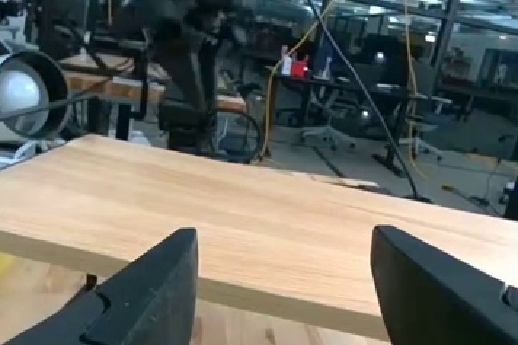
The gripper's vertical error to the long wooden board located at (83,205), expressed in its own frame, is 5.6 cm down.
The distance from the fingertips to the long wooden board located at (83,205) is 19.4 cm.
